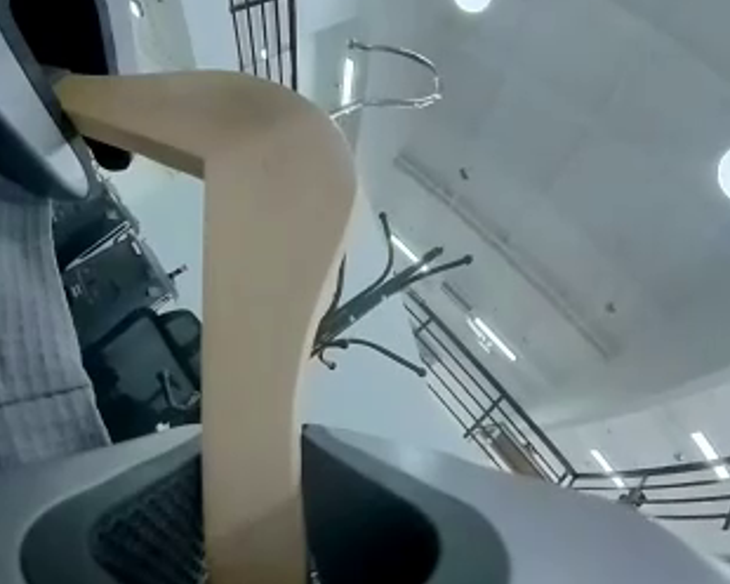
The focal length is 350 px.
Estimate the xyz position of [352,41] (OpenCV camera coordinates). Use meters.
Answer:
(-0.043, -3.693, 4.558)

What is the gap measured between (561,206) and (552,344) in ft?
7.97

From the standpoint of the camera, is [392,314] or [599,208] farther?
[599,208]

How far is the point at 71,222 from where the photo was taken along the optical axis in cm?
230.9

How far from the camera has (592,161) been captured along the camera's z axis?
166.09 inches

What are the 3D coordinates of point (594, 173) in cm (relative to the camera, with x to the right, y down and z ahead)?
(305.6, -145.3, 429.1)

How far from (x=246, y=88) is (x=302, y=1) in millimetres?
4741

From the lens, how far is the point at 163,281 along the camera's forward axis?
2486mm

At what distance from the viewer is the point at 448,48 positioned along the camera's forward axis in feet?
13.78

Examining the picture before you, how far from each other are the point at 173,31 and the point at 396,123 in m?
3.76

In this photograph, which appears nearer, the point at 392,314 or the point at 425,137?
the point at 392,314

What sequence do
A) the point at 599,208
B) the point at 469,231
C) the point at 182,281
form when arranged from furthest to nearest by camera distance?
the point at 469,231 → the point at 599,208 → the point at 182,281

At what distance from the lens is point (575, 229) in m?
4.96

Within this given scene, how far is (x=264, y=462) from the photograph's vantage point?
0.278 ft

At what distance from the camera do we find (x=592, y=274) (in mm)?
5148

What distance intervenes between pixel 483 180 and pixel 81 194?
5.96 meters

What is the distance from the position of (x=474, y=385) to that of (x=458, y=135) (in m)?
3.62

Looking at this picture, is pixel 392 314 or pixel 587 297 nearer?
pixel 392 314

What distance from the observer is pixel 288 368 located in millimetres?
91

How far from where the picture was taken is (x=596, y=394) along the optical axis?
5120mm

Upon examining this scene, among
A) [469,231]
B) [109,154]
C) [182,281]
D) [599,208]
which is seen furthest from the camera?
[469,231]

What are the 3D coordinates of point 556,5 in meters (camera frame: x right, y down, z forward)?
(2.311, -3.038, 3.142)

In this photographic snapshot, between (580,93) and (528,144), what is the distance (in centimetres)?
100.6
